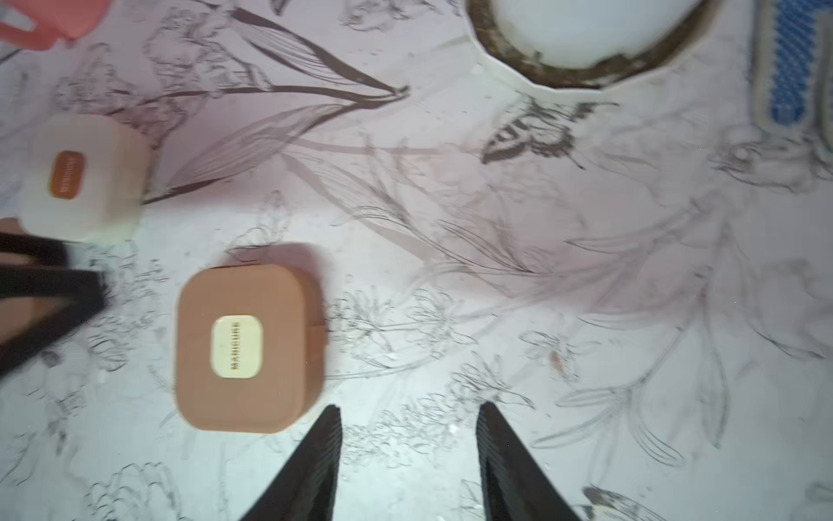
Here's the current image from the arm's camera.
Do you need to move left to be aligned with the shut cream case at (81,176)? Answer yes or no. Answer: yes
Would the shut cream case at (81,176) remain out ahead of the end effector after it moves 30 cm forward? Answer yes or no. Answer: no
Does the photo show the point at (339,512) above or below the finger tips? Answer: below
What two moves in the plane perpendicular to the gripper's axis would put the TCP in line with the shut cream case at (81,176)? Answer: 29.0 cm left, then 3.0 cm up
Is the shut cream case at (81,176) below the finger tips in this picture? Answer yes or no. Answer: no
